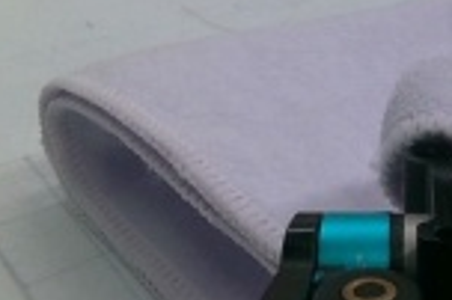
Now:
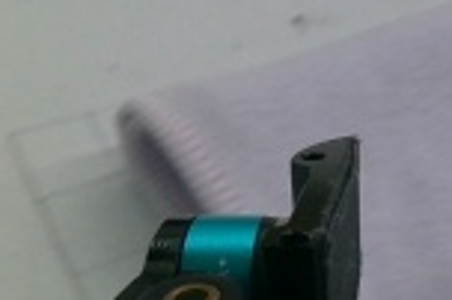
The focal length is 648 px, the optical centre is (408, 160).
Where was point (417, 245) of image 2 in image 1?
hidden
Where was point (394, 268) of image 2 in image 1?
hidden
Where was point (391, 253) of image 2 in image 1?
hidden
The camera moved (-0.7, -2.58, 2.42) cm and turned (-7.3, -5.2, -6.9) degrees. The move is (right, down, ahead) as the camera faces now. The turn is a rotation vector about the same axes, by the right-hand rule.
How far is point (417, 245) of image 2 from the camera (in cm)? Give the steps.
In image 1: hidden, so can't triangulate
Depth by eye ≈ 17.4 cm
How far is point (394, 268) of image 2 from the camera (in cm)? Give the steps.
In image 1: hidden, so can't triangulate
Depth by eye ≈ 16.7 cm
